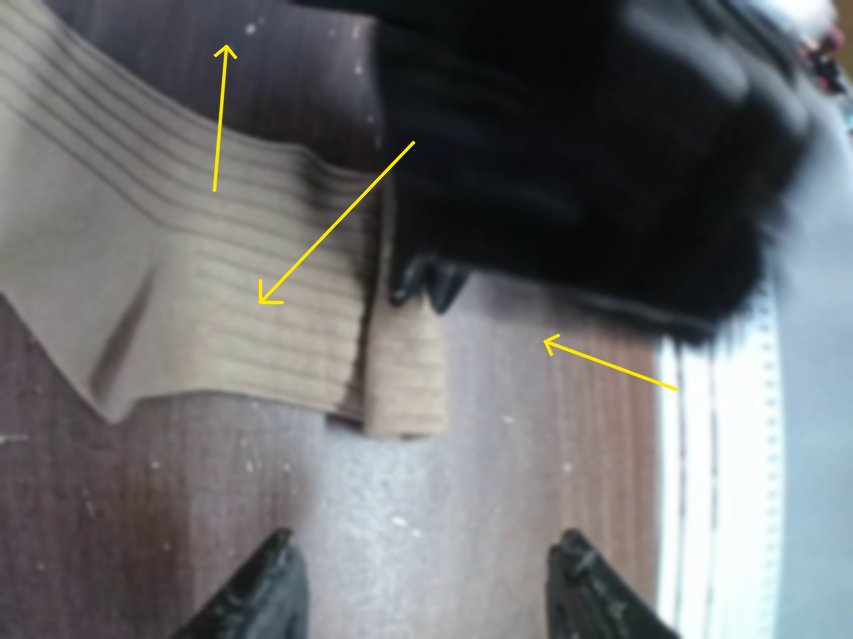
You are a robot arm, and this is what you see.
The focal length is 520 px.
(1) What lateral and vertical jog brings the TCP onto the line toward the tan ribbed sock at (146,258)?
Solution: 7.8 cm left / 4.0 cm up.
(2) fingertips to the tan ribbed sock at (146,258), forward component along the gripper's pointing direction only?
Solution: 5.8 cm.
